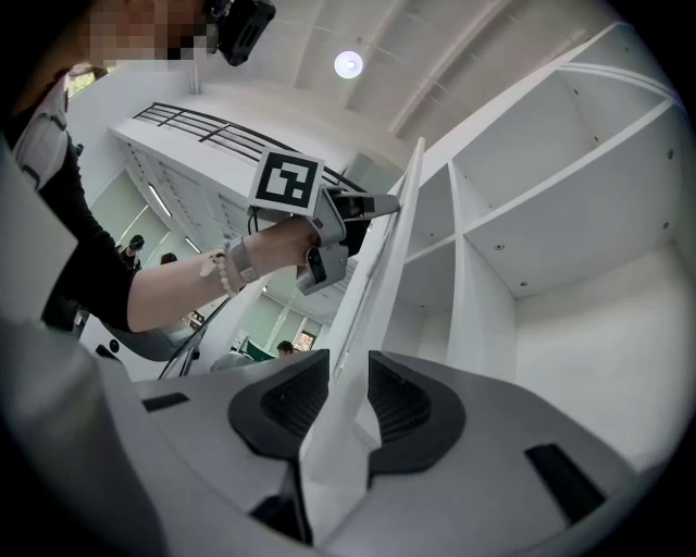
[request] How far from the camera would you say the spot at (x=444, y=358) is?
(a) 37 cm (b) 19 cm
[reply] (a) 37 cm
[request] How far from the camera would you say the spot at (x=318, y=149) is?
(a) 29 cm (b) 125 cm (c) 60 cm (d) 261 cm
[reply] (d) 261 cm
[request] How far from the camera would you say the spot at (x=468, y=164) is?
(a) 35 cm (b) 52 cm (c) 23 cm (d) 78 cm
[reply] (a) 35 cm
